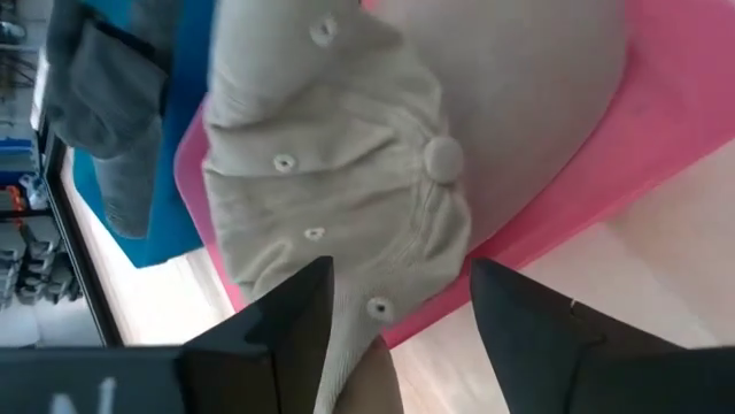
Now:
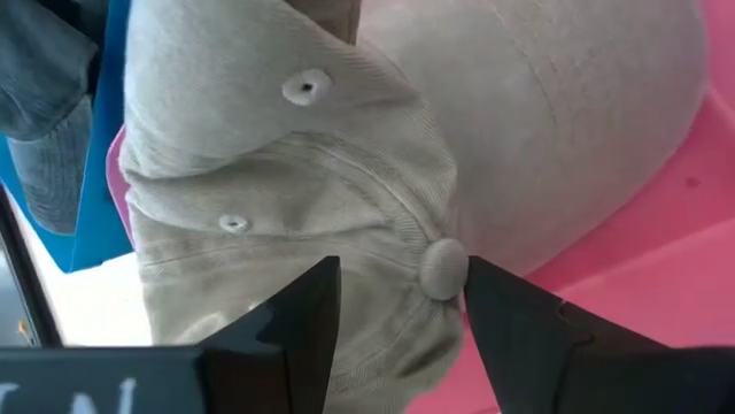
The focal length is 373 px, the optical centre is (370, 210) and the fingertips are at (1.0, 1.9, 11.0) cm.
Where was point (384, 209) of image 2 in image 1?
[391, 125]
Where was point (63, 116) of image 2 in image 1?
[140, 134]
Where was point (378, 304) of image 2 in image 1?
[402, 210]
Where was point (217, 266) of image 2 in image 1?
[273, 212]
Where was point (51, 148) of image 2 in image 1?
[129, 162]
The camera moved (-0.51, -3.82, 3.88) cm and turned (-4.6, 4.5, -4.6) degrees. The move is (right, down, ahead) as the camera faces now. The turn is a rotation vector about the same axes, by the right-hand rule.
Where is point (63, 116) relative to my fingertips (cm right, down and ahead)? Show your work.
In image 1: (140, 134)
Lens distortion: small
Without the rotation = (140, 134) rotated by (4.6, -4.5, 4.6) degrees = (100, 76)
Shift in y = 76 - 116 = -40 px
Pixels from centre = 76 - 210 = -134 px
Depth = (focal length * move down - pixels from centre * move ahead) / shift = (373 * (-3.82) - (-134) * 3.88) / (-40) = (-1424.86 - (-519.92)) / (-40) = -904.94 / (-40) = 22.6 cm
Right of the camera: about -18.9 cm
Down from the camera: about -5.8 cm
Offset = (right, down, depth) - fingertips = (-18.9, -5.8, 22.6) - (1.0, 1.9, 11.0) = (-19.9, -7.7, 11.6) cm
Between the fingers? no
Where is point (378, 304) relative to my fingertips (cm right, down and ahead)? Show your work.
In image 1: (402, 210)
Lens distortion: small
Without the rotation = (402, 210) rotated by (4.6, -4.5, 4.6) degrees = (374, 181)
Shift in y = 181 - 304 = -123 px
Pixels from centre = 181 - 210 = -29 px
Depth = (focal length * move down - pixels from centre * move ahead) / shift = (373 * (-3.82) - (-29) * 3.88) / (-123) = (-1424.86 - (-112.52)) / (-123) = -1312.34 / (-123) = 10.7 cm
Right of the camera = (x - centre x) * depth / focal length = (378 - 370) * 10.7 / 373 = 0.2 cm
Down from the camera = (y - centre y) * depth / focal length = (304 - 210) * 10.7 / 373 = 2.7 cm
Offset = (right, down, depth) - fingertips = (0.2, 2.7, 10.7) - (1.0, 1.9, 11.0) = (-0.8, 0.8, -0.3) cm
Between the fingers? yes
